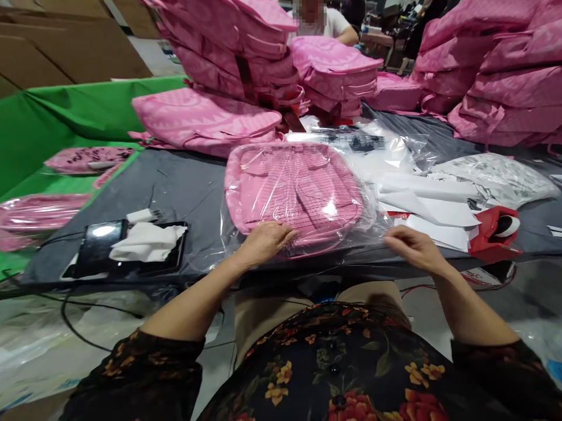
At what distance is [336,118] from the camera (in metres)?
0.870

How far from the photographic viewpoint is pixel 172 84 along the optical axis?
1469 millimetres

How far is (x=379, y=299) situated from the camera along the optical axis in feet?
1.422

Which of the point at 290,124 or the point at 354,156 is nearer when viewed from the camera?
the point at 354,156

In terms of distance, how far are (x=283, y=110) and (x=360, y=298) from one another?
39.59 inches

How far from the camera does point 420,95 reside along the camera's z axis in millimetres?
899

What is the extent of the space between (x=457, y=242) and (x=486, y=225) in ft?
0.356

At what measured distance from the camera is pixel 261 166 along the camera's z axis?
0.595 metres

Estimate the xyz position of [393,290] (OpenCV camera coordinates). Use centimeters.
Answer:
(31.9, 30.7, 45.9)

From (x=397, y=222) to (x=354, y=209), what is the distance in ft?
0.680

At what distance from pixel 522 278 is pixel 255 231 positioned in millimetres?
1918

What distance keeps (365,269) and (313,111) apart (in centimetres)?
100.7

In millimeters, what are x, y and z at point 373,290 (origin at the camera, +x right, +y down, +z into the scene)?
(257, 301, 465)

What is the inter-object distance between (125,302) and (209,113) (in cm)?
87.3

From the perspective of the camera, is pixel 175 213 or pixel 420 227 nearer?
pixel 420 227

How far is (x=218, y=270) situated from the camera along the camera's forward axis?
1.062 ft

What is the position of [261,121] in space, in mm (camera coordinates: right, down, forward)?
(-65, -453, 756)

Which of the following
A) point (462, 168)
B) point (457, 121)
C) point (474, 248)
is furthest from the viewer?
point (457, 121)

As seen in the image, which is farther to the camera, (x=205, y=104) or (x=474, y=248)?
(x=205, y=104)

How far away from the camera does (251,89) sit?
28.92 inches

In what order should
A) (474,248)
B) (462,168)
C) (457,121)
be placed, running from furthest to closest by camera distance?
(457,121) → (462,168) → (474,248)

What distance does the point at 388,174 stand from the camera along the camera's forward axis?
2.074ft

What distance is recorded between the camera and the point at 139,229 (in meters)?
0.548
